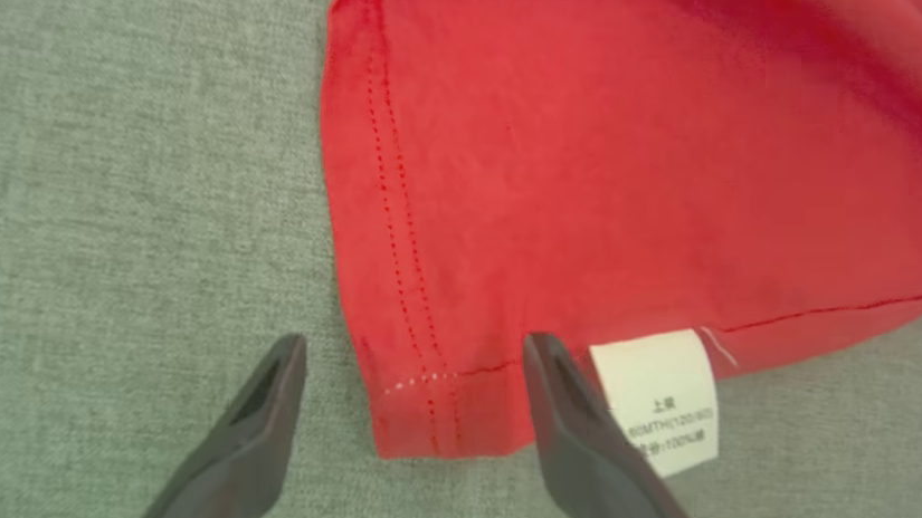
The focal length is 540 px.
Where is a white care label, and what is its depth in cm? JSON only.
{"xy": [654, 368], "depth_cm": 12.3}
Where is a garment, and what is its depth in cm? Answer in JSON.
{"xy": [743, 134], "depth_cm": 15.3}
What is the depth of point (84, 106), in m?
0.109
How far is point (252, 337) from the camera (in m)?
0.115
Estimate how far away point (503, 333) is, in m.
0.127
